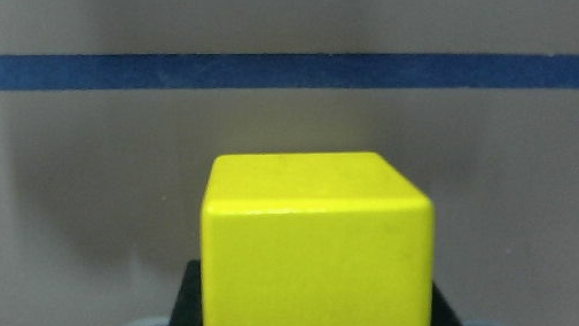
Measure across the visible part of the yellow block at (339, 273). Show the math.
Physical span ≈ 4.8 cm
Edges: (202, 273), (431, 273)
Span in the image = 431 − 202 = 229 px
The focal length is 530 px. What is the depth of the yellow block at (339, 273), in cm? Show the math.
Distance = focal length × physical span / span in the image = 530 × 4.8 / 229 = 11.1 cm
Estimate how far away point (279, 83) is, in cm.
15.5
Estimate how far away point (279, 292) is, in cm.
11.0
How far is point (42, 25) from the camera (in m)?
0.148
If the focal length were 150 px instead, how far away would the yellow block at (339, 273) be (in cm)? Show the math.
Distance = focal length × physical span / span in the image = 150 × 4.8 / 229 = 3.1 cm
